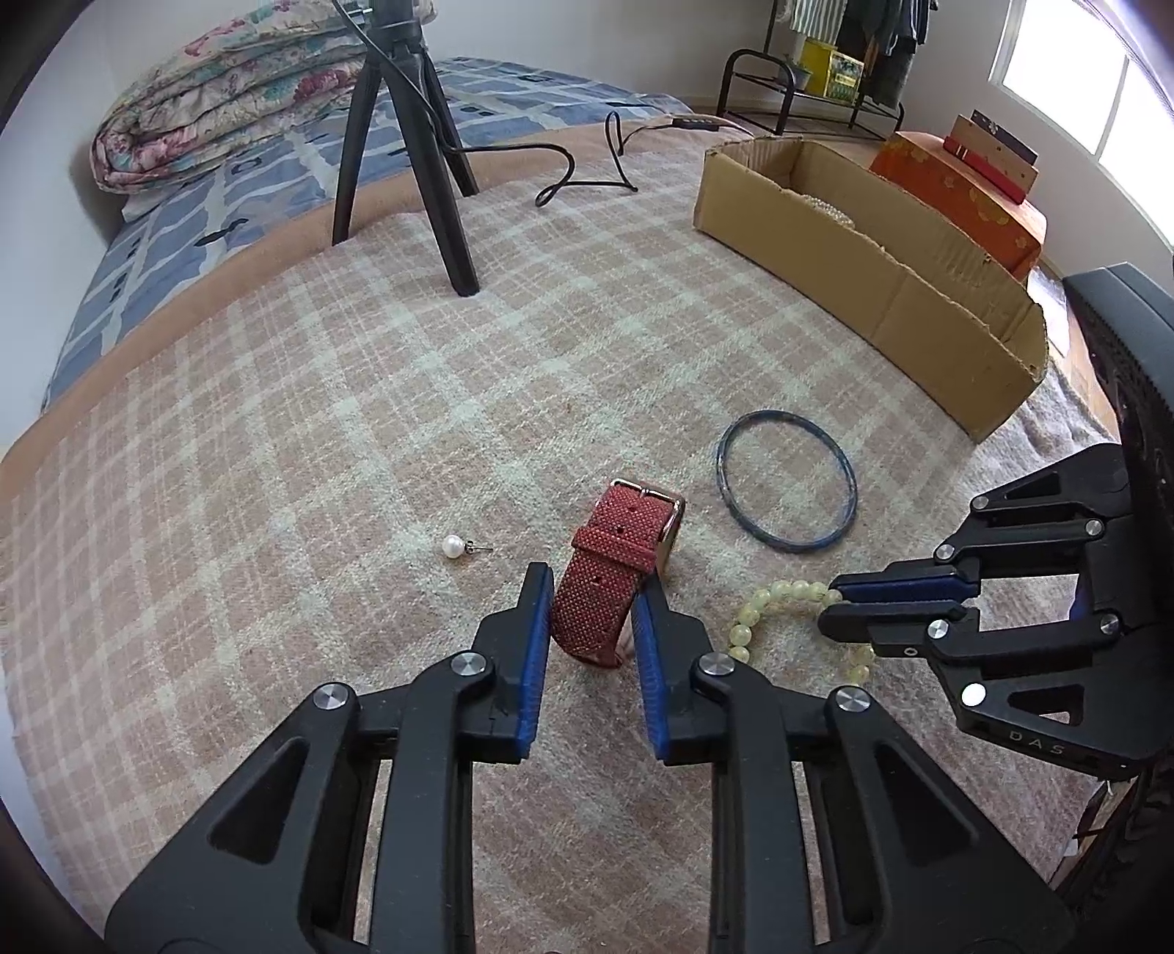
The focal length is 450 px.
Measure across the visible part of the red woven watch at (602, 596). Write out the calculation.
Physical size ≈ 5.0 cm
Endpoints: (579, 661), (643, 484)
Size in the image = √((643 - 579)² + (661 - 484)²) = 188 px
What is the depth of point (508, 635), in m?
0.09
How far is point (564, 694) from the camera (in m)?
0.14
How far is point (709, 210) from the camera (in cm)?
26.9
